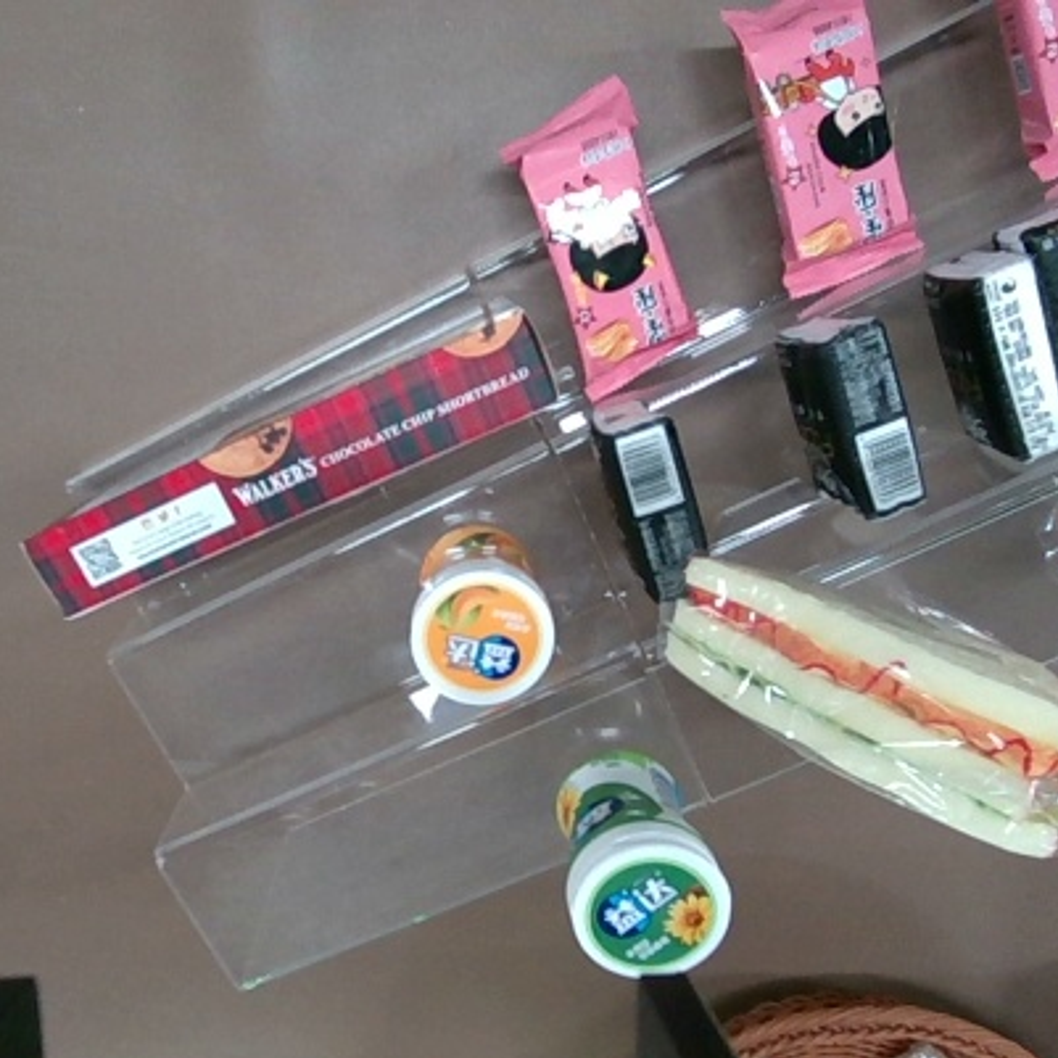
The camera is 54.2 cm above the table.
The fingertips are 41.1 cm off the table.
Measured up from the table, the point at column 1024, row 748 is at 24.9 cm.
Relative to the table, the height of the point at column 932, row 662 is 22.3 cm.
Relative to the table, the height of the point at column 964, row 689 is 23.3 cm.
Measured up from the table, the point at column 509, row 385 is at 11.2 cm.
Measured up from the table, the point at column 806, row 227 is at 6.8 cm.
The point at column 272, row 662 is 2.4 cm above the table.
